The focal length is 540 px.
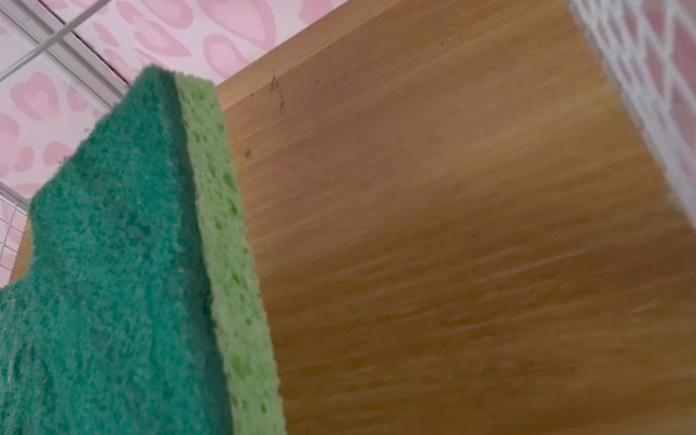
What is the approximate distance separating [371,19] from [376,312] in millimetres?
118

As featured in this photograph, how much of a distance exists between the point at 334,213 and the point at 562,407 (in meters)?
0.082

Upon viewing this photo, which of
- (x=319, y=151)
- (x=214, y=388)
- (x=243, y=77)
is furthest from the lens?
(x=243, y=77)

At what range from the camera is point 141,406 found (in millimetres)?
102

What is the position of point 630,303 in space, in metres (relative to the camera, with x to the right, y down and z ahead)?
(0.058, 0.017, 0.134)

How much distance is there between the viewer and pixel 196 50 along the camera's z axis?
1.619 ft

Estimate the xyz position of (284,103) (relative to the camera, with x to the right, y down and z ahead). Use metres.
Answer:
(-0.027, -0.044, 0.223)

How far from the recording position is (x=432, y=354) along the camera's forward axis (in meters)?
0.147

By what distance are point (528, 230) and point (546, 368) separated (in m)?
0.033

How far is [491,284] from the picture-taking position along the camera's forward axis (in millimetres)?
149

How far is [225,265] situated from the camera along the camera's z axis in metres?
0.108

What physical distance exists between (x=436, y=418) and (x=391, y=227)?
53 mm

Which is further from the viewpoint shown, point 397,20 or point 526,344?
point 397,20

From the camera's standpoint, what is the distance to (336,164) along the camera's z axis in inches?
7.62

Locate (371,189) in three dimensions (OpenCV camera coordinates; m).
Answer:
(0.006, -0.008, 0.181)

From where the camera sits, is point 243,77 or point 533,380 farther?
point 243,77

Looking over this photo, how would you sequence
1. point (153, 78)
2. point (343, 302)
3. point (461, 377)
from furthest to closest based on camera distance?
point (343, 302) > point (461, 377) > point (153, 78)

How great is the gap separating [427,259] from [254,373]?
0.071m

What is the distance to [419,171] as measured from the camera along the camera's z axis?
0.576ft

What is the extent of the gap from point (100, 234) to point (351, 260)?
78mm

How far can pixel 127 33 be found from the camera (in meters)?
0.519

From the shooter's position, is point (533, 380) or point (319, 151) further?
point (319, 151)

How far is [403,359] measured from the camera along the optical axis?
15.0 centimetres
